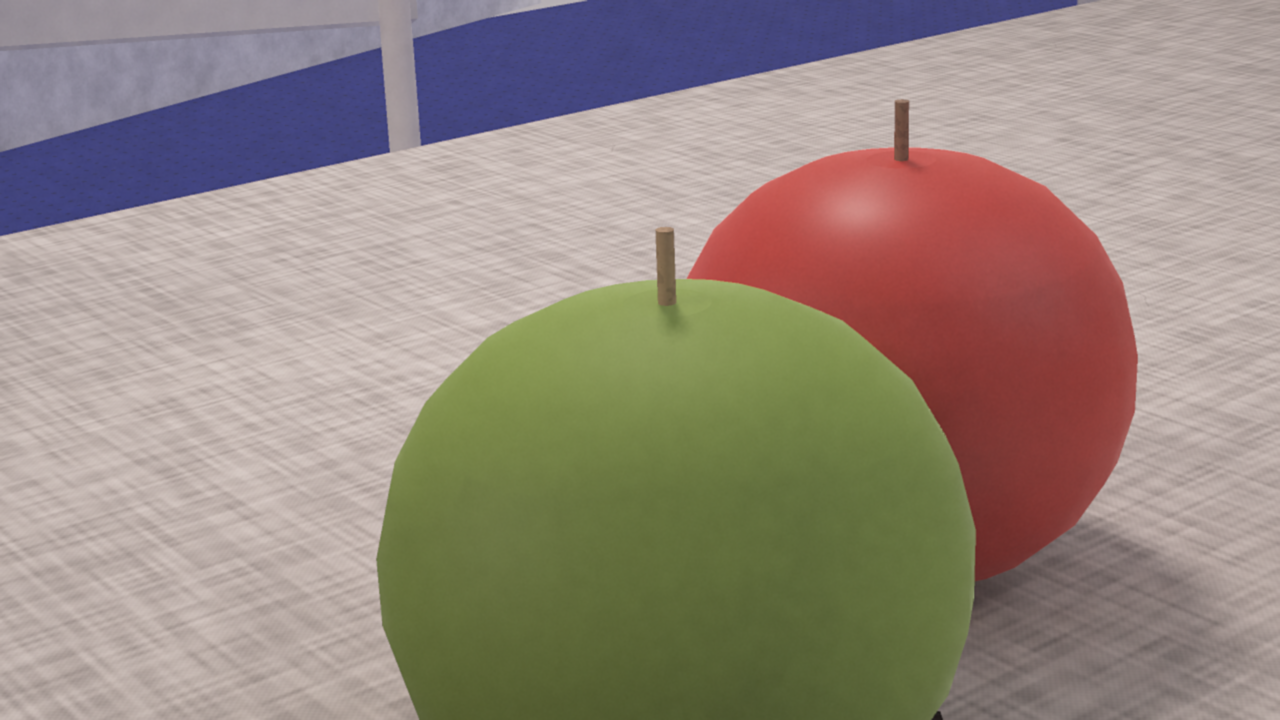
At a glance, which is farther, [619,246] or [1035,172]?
[1035,172]

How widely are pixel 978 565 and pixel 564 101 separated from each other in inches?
167.34

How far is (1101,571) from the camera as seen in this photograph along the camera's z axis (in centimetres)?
36.3

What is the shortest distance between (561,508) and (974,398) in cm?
9.6

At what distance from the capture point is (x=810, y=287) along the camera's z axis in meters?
0.324

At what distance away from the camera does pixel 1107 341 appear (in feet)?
1.087

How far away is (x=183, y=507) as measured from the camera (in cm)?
40.5

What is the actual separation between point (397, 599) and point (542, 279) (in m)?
0.277

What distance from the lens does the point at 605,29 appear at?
5.301 metres

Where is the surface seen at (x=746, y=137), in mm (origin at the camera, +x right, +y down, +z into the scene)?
(35, -74, 670)

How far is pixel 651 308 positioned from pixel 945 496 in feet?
0.150

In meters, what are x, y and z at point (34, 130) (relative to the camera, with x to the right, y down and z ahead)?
(-1.306, -0.495, 4.348)

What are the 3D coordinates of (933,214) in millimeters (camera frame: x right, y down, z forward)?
(48, -24, 327)

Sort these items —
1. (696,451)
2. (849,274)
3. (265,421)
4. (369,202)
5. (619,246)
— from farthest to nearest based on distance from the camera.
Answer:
(369,202) > (619,246) > (265,421) > (849,274) > (696,451)

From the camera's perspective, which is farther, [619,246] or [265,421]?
[619,246]

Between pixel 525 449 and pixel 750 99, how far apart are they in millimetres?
485

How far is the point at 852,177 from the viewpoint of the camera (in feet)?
1.112

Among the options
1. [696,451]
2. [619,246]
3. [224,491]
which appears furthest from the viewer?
[619,246]

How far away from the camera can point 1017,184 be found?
1.118ft

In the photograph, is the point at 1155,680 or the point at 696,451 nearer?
the point at 696,451

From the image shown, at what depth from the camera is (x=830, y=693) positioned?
24.8 cm

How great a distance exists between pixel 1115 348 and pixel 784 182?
0.205ft

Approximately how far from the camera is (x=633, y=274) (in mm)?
536
